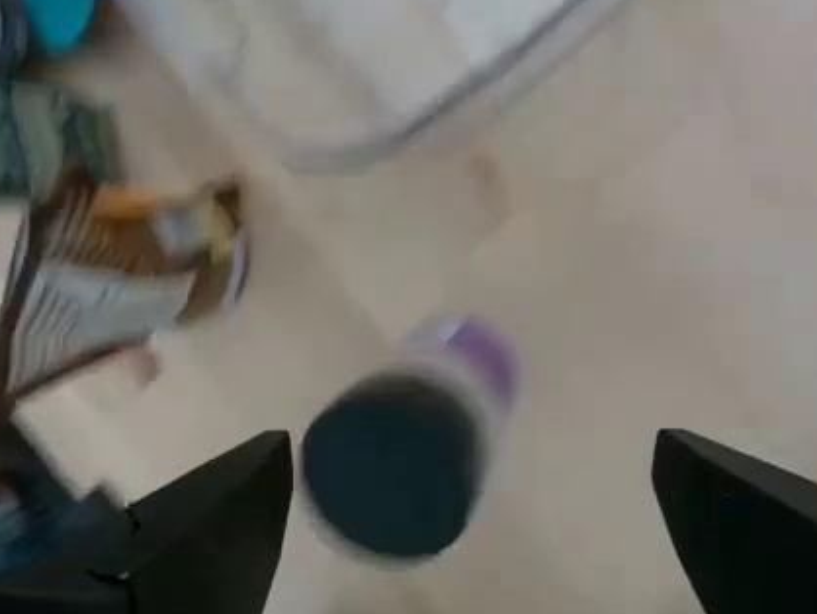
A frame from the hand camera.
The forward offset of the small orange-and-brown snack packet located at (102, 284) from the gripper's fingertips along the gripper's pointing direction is 3.4 in.
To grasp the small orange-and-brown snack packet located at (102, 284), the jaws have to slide left.
